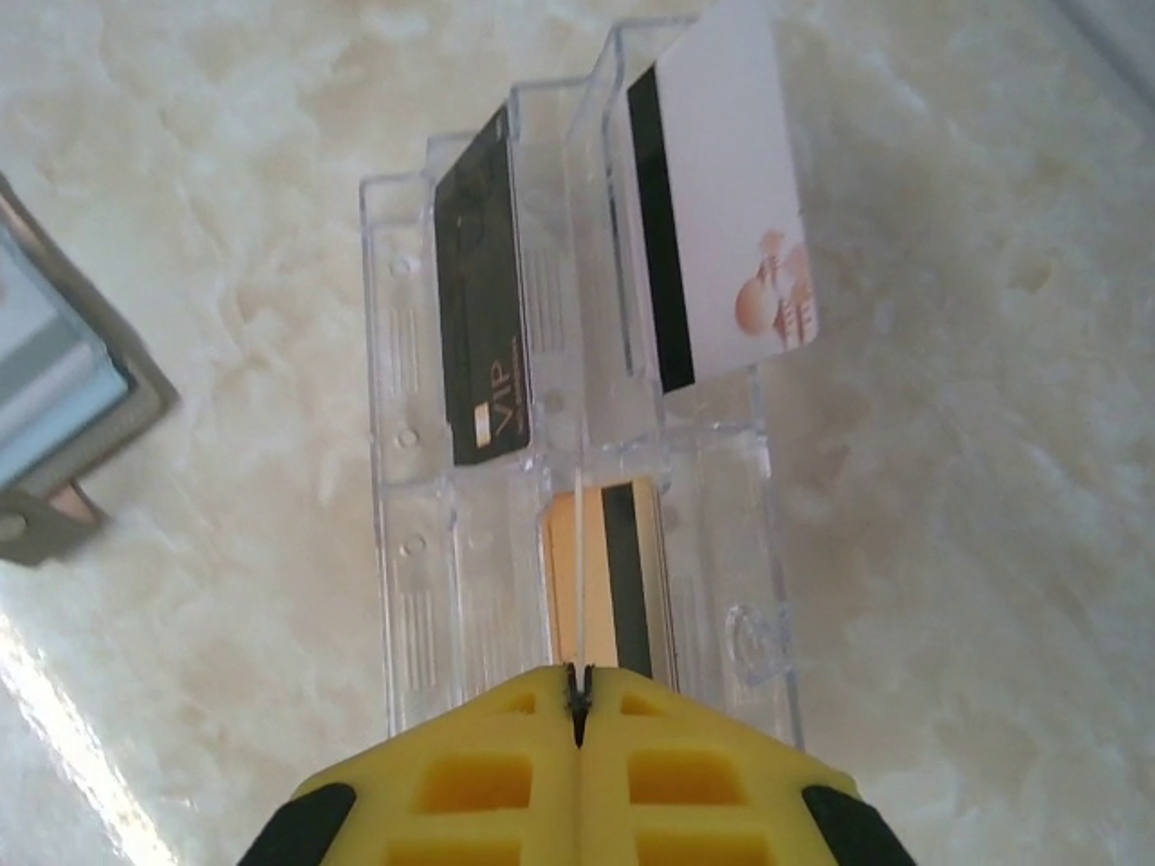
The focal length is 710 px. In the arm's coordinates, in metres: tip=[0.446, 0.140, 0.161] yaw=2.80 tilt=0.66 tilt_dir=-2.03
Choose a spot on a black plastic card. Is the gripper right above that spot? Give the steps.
Black plastic card: at (479, 289)
Going straight down, the gripper lands at: (540, 635)
Error right in the image ~ -0.020 m
Error up in the image ~ 0.097 m
Image right, in the arm's axes = (cos(yaw), sin(yaw)) = (cos(2.80), sin(2.80)) = (-0.942, 0.335)
Image up, in the arm's axes = (-sin(yaw), cos(yaw)) = (-0.335, -0.942)
Move = error right * image right + error up * image up = -0.020 * (-0.942, 0.335) + 0.097 * (-0.335, -0.942) = (-0.014, -0.098) m
New position = tip + move = (0.446, 0.140) + (-0.014, -0.098) = (0.432, 0.042) m
Length of the move = sqrt((-0.014)**2 + (-0.098)**2) = 0.099 m
Lined up (within 0.02 m)? 0.099 >= 0.02, so no
